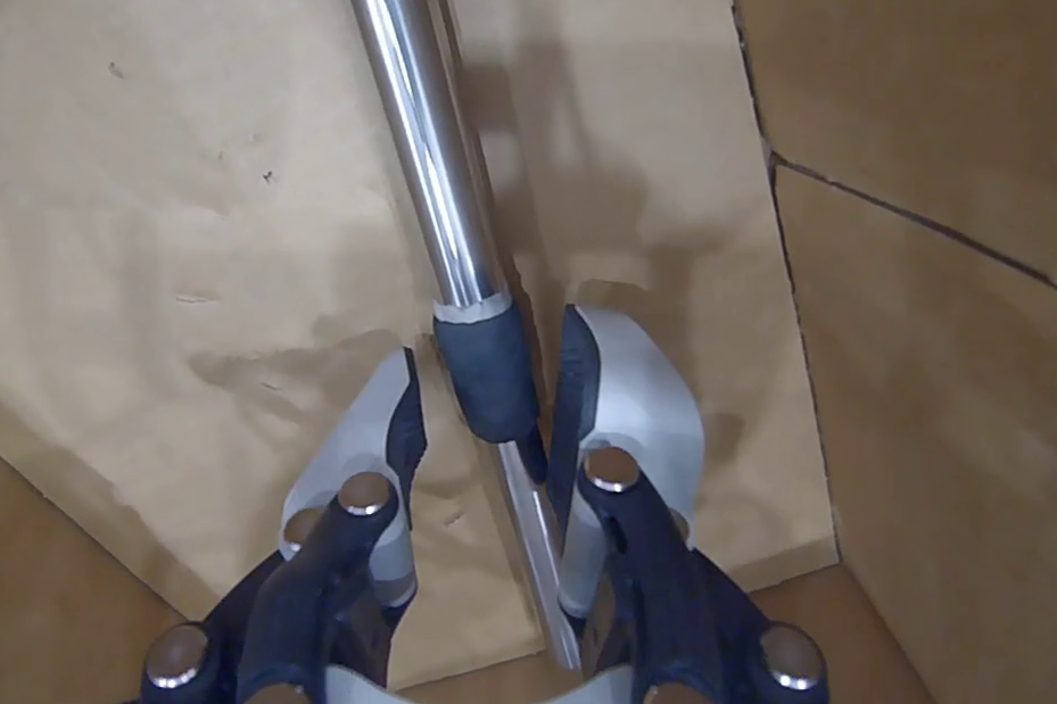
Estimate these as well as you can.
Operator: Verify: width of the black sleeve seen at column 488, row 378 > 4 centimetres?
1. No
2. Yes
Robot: 1
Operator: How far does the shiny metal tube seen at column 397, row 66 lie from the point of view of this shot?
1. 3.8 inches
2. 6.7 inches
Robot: 1
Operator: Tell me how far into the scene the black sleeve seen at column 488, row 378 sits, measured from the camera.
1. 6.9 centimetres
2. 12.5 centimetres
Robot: 2
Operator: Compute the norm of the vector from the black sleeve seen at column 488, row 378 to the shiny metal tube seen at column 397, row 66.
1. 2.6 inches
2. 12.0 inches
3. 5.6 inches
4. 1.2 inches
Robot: 1
